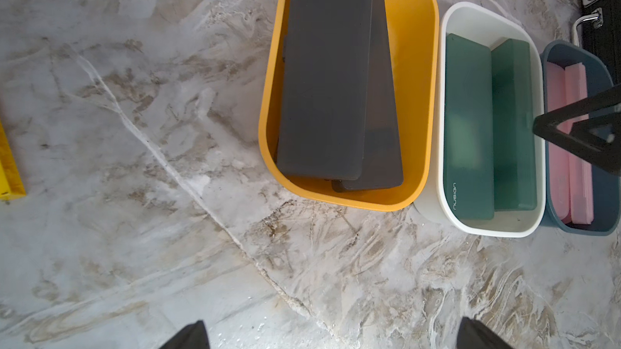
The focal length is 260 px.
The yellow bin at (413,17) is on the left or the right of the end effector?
right
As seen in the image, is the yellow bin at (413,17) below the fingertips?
no
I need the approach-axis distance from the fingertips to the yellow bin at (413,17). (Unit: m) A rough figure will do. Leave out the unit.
0.28
